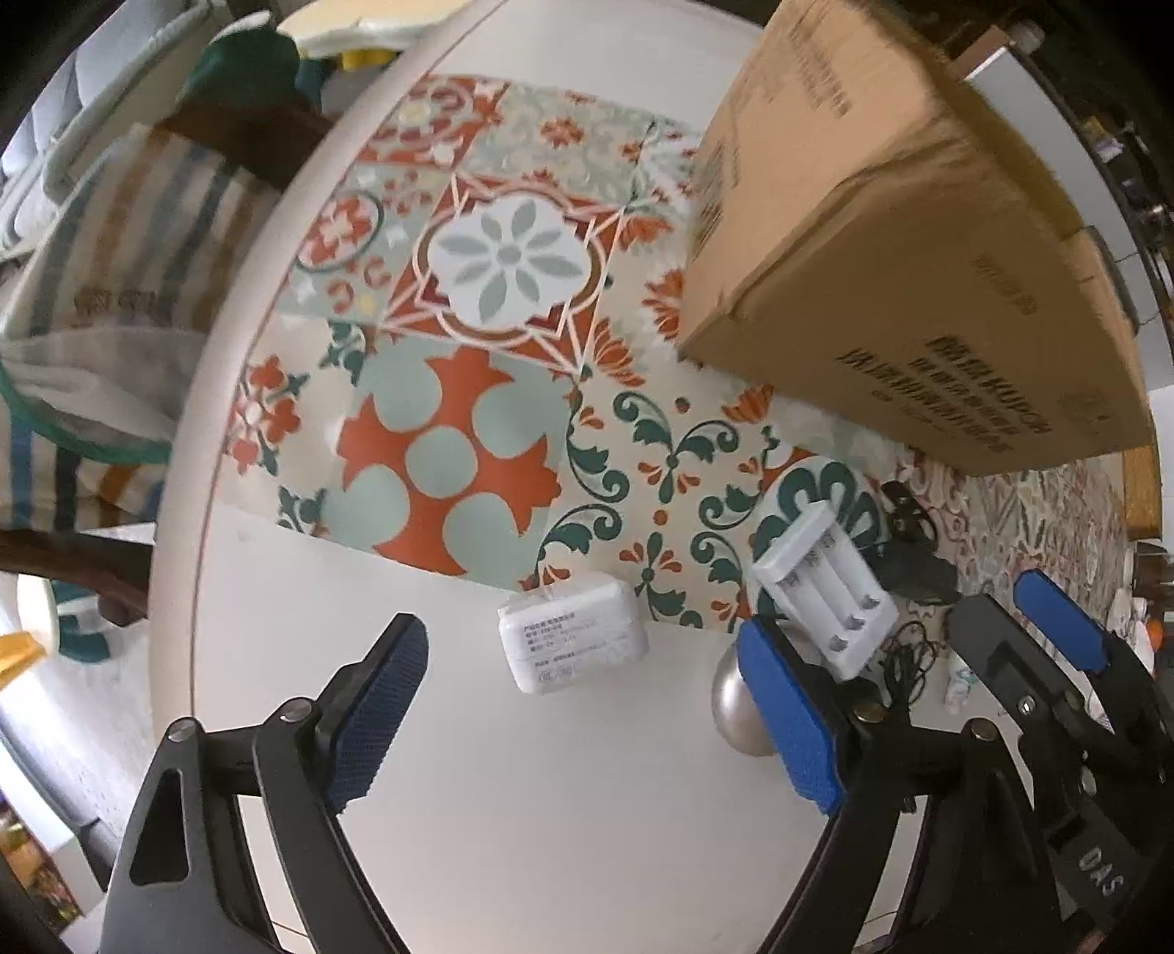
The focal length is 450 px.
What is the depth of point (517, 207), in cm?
18.5
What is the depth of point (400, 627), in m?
0.100
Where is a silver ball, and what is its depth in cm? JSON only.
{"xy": [734, 705], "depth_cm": 16.2}
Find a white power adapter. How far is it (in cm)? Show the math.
Pixel: (573, 635)
Edges: (504, 652), (638, 607)
Size in the image = √((638 - 504)² + (652 - 607)²) = 141 px
True size ≈ 4.3 cm
Distance from the camera = focal length · true size / size in the image = 450 · 4.3 / 141 = 13.7 cm
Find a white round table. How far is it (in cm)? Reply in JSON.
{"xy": [514, 808], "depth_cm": 16.5}
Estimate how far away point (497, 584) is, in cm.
17.2
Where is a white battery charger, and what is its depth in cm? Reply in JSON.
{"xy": [826, 588], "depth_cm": 18.5}
